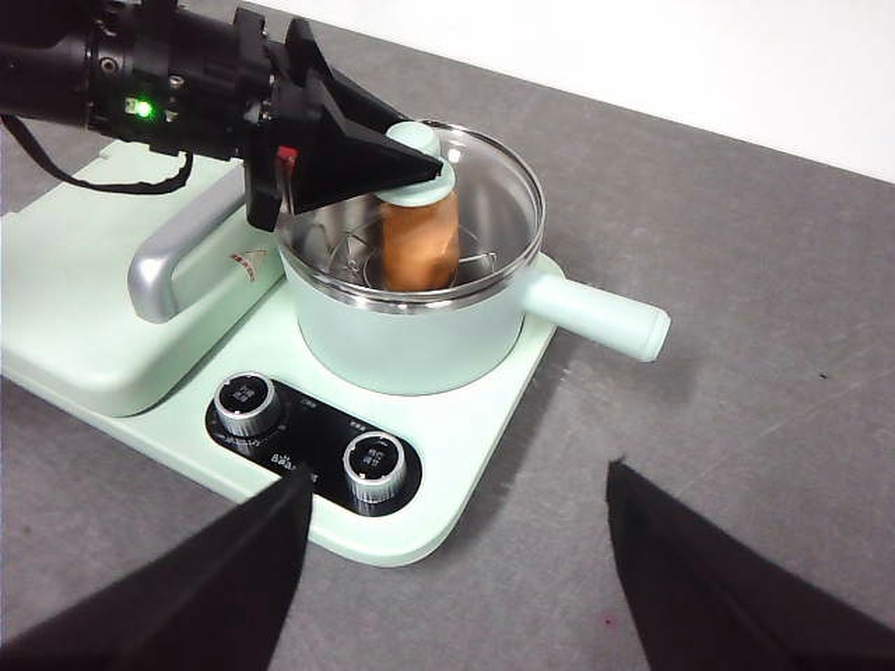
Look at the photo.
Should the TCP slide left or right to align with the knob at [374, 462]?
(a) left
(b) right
(a)
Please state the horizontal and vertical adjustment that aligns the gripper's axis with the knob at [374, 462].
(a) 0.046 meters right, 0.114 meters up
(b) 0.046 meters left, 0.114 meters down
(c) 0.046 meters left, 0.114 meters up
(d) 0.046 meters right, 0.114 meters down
(b)
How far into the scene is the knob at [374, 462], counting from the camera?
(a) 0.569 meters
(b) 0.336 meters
(b)
